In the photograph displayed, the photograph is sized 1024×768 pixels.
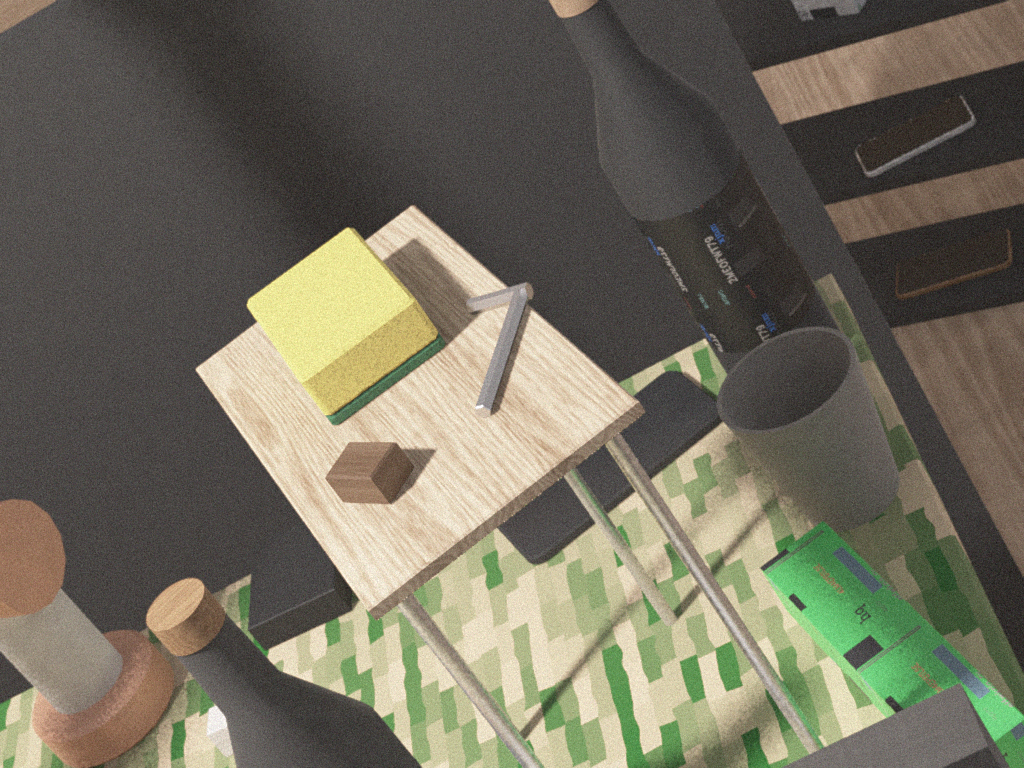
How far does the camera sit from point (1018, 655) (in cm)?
207.3

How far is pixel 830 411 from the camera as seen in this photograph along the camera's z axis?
1166mm

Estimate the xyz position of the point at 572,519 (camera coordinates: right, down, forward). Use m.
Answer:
(0.038, 0.085, 1.347)

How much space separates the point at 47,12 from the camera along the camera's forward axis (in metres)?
1.61

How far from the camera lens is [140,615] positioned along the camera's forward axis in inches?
75.71

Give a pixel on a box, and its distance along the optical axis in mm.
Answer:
(293, 587), 1417 mm

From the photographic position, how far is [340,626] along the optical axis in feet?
4.59

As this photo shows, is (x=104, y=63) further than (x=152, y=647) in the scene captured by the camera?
Yes

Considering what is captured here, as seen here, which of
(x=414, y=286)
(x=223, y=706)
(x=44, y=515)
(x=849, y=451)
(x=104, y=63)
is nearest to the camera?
(x=223, y=706)

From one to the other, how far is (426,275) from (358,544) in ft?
0.61

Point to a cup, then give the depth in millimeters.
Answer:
[825,444], 1177 millimeters

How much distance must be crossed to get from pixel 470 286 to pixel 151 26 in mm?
686

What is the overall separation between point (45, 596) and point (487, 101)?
0.55 m

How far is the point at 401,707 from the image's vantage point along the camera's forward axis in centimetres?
130.9

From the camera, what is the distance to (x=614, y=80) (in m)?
1.24

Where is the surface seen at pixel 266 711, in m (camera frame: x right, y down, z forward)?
(-0.110, 0.146, 0.965)

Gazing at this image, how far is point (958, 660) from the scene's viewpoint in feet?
3.47

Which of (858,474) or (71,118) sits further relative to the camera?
(71,118)

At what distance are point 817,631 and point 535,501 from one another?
0.29 metres
